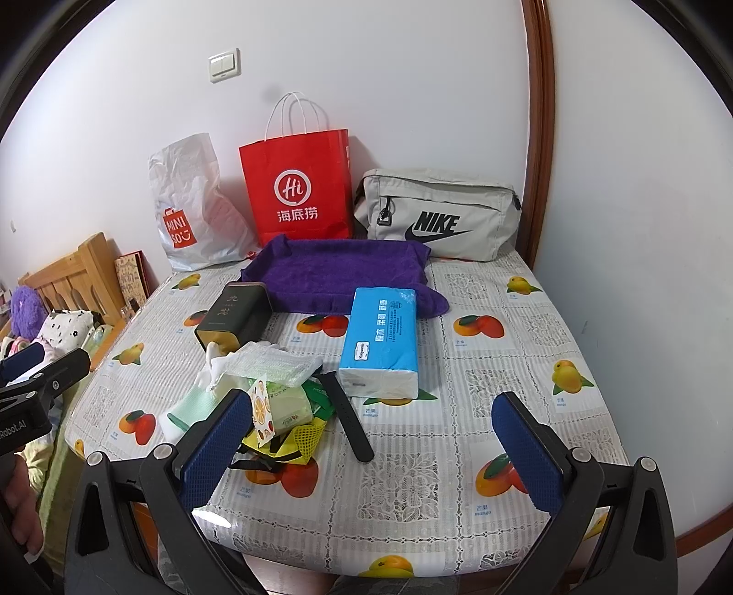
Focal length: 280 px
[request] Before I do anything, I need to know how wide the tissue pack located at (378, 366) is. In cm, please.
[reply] approximately 8.4 cm
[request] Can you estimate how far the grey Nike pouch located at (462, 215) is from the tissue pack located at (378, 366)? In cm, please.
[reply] approximately 39.9 cm
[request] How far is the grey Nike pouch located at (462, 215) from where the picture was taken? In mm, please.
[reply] approximately 544 mm
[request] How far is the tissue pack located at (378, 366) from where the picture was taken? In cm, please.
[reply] approximately 30.0 cm
